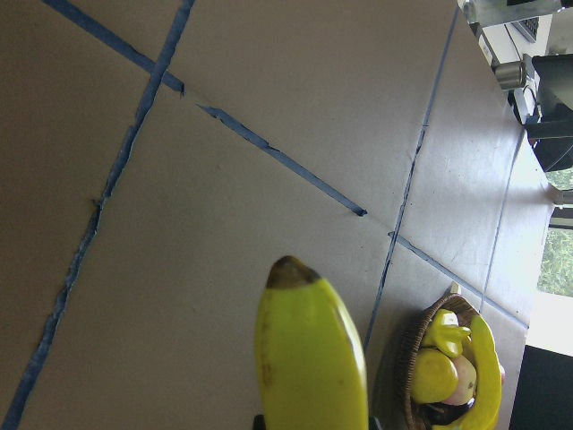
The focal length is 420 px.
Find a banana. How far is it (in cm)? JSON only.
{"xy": [311, 367], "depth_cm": 12.7}
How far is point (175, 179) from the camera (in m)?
0.336
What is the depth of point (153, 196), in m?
0.324
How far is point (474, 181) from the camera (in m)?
0.778
